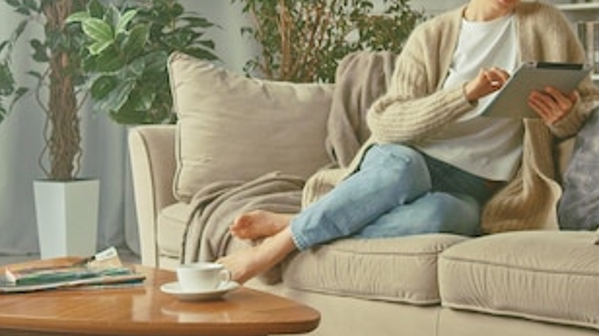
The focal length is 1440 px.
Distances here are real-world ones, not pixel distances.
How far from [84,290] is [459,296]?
72 cm

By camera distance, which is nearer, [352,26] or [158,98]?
[158,98]

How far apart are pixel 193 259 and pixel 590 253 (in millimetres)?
1201

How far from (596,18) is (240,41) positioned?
4.93 ft

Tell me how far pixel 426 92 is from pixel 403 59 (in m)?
0.11

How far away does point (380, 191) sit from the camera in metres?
3.11

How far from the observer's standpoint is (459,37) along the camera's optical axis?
3.42 meters

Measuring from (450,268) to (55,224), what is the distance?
2.61m

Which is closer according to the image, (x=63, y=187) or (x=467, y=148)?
(x=467, y=148)

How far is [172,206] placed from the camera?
12.3 feet

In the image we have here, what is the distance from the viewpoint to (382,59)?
12.4 feet

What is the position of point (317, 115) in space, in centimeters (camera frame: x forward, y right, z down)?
(378, 5, -14)

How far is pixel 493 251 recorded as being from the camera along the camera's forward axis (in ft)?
9.01

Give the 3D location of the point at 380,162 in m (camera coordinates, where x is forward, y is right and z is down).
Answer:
(3.21, 0.18, -0.01)

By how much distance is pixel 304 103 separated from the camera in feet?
12.4

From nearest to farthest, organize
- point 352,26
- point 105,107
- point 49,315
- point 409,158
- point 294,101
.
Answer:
point 49,315
point 409,158
point 294,101
point 105,107
point 352,26

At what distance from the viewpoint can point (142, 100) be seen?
454cm

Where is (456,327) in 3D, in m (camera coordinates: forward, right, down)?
(2.82, 0.31, 0.31)

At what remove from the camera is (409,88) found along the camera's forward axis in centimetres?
338

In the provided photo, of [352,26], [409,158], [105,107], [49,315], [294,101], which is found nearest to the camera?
[49,315]

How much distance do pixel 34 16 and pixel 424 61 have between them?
2.99 metres

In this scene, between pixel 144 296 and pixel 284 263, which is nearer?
pixel 144 296

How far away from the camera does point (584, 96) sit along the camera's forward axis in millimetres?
3201
